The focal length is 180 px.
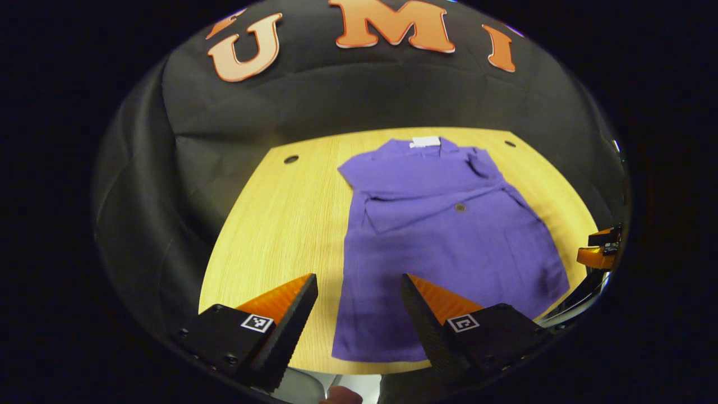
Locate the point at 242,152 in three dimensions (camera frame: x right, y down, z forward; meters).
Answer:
(-0.545, -0.285, 0.678)

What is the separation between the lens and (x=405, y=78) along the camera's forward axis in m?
0.45

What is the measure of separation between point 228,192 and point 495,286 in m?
1.07

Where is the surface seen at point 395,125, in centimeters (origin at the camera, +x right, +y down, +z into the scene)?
(14.8, -36.7, 63.8)

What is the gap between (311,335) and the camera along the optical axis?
20.0cm

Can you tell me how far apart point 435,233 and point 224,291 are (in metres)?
0.44

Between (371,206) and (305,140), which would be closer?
(371,206)

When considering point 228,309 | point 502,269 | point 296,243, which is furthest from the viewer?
point 296,243

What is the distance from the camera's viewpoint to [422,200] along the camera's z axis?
0.37 metres

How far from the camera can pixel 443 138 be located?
1.788 ft

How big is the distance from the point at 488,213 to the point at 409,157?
0.935 feet

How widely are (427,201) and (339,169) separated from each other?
0.26 m

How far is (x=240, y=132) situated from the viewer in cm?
58.0

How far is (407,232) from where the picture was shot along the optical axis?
0.31 meters

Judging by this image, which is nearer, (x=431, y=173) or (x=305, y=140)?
(x=431, y=173)

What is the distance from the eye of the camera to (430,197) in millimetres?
368

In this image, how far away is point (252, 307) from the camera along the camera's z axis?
3.18 inches

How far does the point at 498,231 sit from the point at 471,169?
230mm

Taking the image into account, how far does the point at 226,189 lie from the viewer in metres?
0.73

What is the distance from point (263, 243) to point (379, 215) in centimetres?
25.2

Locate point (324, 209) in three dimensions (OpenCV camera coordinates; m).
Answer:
(-0.075, 0.007, 0.389)

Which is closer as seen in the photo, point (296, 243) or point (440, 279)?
point (440, 279)

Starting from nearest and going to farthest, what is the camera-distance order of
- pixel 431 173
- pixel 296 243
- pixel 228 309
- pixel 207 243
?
pixel 228 309 < pixel 296 243 < pixel 431 173 < pixel 207 243
